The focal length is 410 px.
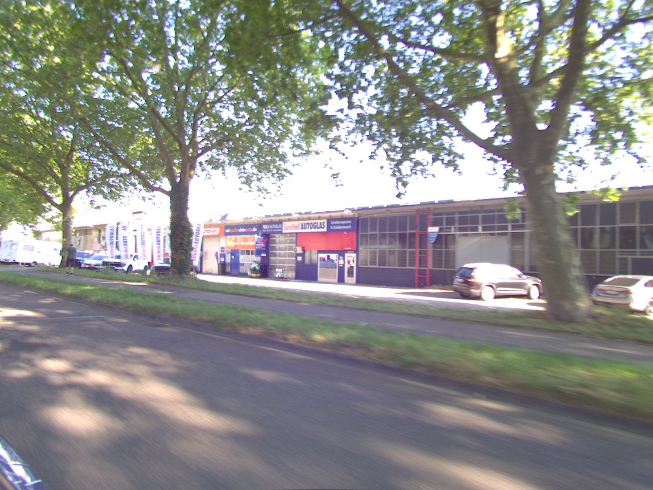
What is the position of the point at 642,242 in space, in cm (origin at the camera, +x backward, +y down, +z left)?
(-1911, -11, -1474)

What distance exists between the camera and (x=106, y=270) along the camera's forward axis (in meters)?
27.4

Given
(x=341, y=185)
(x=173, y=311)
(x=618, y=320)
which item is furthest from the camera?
(x=341, y=185)

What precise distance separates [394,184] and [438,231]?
9563 millimetres

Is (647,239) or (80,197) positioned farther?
(80,197)

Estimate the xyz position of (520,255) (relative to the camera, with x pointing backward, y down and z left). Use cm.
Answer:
(-2261, 58, -1072)

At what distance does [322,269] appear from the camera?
34674mm

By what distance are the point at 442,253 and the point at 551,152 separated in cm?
1747

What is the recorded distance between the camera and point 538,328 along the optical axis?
812 cm

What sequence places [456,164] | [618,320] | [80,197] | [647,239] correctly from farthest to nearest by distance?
[80,197] > [647,239] > [456,164] > [618,320]

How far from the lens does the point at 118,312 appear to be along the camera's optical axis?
11.2 meters

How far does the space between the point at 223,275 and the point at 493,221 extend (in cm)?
2612

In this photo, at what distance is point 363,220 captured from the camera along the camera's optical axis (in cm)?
2953

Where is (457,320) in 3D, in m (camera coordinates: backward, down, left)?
(-9.34, 1.67, -2.99)

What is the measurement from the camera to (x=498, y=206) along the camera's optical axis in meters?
23.2

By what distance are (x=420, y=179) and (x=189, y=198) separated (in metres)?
10.2

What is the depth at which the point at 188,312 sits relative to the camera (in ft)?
35.1

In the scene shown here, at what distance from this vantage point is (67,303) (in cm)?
1384

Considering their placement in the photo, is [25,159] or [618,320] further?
[25,159]

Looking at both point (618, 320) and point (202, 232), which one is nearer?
point (618, 320)

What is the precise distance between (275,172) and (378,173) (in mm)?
6775

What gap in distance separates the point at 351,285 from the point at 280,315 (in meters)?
22.8

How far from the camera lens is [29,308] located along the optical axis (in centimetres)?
1400
